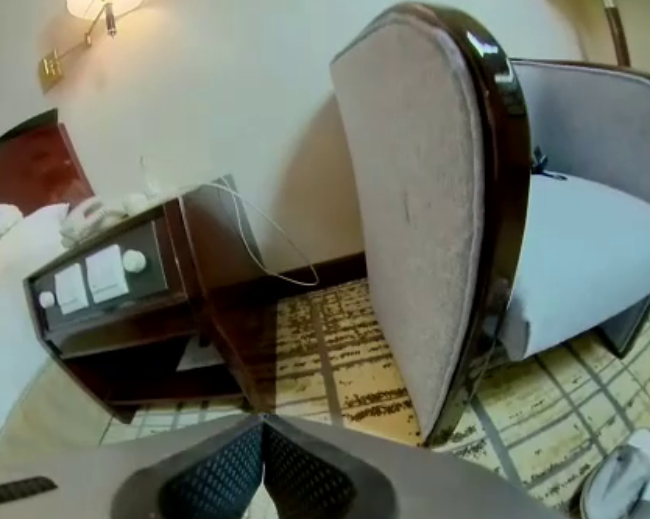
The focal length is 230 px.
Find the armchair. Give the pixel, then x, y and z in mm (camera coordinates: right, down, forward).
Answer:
(437, 201), at (121, -62, 254)

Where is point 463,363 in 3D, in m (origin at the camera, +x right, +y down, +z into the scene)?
(0.179, 0.122, 0.271)

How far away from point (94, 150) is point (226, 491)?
1037 mm

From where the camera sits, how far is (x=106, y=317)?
297 millimetres

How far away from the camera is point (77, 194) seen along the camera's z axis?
57.3cm

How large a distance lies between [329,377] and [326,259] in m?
0.46

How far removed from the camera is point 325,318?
0.78 metres

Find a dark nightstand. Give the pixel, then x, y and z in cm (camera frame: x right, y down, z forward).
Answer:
(125,298), at (-33.7, 5.8, 30.5)

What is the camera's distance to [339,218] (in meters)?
0.86

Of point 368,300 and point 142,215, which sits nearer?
point 142,215

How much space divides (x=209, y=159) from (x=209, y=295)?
1.845 ft

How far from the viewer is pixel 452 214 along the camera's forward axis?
23.2cm

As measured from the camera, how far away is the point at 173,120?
0.61 meters

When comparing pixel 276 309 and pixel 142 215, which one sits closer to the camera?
pixel 142 215

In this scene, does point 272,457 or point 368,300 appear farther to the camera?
point 368,300

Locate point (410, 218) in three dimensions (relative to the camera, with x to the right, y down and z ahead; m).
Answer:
(0.119, -0.057, 0.335)

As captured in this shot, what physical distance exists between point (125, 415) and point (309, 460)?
0.78 m

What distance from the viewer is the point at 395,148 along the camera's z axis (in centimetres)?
32.0

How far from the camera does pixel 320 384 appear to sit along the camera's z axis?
1.814 feet
